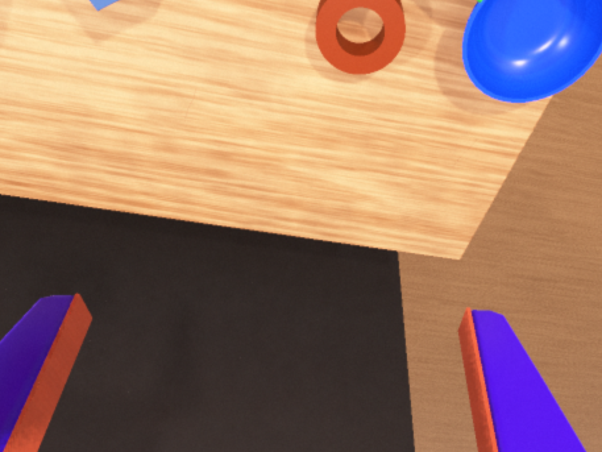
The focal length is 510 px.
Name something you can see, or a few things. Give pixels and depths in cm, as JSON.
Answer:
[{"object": "bowl", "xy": [538, 30], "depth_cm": 34.4}]

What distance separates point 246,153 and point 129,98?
9.7 centimetres

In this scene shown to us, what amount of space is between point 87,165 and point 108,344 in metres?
0.273

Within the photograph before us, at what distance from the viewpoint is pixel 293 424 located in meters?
0.597

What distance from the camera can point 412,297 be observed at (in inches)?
76.53

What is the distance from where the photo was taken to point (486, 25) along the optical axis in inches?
13.50

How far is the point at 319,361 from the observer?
0.661m

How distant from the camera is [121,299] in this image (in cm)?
69.0

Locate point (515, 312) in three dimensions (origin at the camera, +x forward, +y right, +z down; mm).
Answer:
(1977, 862, 349)

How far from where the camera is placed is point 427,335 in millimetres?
2125

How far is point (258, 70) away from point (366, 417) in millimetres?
433

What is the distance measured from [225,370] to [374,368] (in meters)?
0.193

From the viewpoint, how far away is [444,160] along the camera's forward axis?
429mm

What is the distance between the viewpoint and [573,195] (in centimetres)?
153.6

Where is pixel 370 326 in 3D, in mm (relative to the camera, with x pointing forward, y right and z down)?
(712, 99, 142)
